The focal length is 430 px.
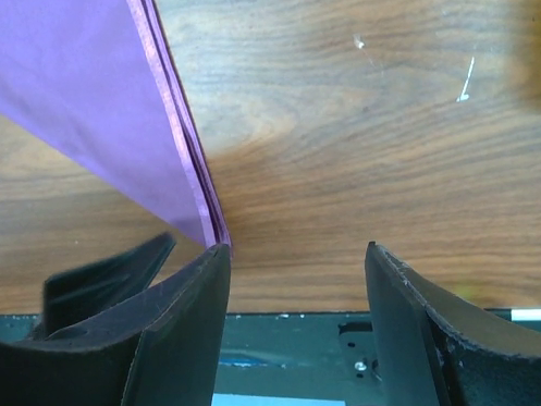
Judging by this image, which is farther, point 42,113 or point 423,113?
point 42,113

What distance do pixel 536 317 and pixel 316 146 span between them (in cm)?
20.5

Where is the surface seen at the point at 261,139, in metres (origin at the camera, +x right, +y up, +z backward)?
(-0.005, 0.041, -0.278)

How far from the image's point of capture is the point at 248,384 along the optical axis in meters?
0.429

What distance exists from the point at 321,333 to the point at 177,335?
29.4 cm

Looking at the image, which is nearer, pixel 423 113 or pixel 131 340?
pixel 131 340

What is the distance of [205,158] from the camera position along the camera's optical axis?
29.8 centimetres

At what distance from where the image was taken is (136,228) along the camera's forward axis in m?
0.354

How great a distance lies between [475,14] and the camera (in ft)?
0.671

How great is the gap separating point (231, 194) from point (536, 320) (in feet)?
0.789

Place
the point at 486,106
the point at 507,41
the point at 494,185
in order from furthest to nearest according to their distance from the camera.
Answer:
the point at 494,185, the point at 486,106, the point at 507,41

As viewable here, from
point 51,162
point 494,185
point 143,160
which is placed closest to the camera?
point 494,185

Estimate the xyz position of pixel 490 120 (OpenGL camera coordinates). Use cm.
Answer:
(12.3, 4.6, -23.1)

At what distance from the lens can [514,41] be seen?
206 mm

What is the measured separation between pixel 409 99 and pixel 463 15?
0.164 feet

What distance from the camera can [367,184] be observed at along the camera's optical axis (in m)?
0.275

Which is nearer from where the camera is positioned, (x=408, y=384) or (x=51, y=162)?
(x=408, y=384)

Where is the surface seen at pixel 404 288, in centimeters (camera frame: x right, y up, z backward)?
(3.2, -2.0, -9.9)

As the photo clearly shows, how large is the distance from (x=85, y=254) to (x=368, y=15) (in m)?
0.309

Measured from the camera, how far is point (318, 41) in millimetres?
234

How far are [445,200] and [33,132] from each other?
0.295 metres

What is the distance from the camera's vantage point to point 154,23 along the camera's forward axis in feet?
0.830

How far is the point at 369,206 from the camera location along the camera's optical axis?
0.283m
